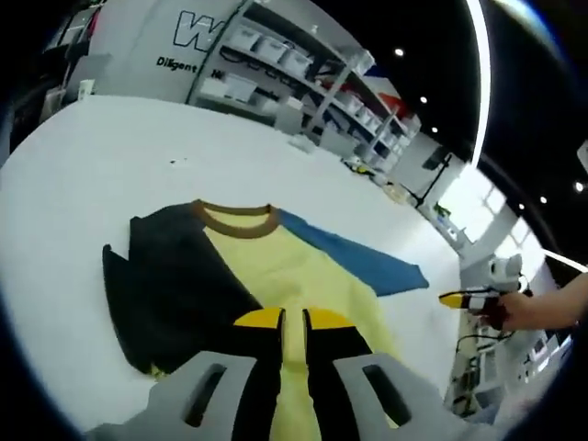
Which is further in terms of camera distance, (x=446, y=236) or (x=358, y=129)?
(x=358, y=129)

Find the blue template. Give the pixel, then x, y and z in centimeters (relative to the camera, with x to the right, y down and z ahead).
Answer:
[354,262], at (10.0, 7.5, 33.1)

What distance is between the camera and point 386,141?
11.771 feet

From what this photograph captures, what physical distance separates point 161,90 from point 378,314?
8.657ft

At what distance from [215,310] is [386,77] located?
183.67 inches

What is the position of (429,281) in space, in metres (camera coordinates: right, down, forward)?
(0.389, 0.182, 0.460)

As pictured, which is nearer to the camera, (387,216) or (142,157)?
(142,157)

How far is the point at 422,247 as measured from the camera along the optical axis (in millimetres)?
696

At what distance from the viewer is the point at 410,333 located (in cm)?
24.9

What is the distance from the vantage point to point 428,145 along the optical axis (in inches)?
171.05

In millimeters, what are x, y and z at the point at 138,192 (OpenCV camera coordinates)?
(-218, -38, 198)

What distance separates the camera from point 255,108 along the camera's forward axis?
6.001ft

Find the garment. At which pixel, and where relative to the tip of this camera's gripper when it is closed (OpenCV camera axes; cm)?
(266, 276), offset (-3.3, 1.3, 9.1)

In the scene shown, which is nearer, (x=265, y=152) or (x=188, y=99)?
(x=265, y=152)

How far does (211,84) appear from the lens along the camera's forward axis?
1393 millimetres

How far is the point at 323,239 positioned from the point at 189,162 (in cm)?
29.2

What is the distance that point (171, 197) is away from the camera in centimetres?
23.0

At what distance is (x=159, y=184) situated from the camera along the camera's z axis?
0.23m

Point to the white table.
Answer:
(110, 147)

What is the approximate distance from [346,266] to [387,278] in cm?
11.0
